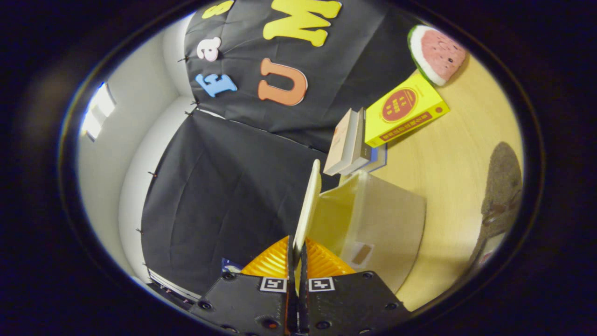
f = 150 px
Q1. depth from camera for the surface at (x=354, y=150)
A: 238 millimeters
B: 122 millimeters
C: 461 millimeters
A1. C

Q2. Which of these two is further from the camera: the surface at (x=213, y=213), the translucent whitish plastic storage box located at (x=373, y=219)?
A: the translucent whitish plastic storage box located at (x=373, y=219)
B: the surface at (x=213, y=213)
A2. B

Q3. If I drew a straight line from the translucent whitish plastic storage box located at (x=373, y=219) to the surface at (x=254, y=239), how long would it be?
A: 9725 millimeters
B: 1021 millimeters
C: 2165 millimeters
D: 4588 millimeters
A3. B

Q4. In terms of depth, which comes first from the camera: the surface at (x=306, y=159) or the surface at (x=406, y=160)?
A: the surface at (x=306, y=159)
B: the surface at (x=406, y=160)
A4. B

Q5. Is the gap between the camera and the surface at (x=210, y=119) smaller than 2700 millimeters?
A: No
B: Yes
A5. B

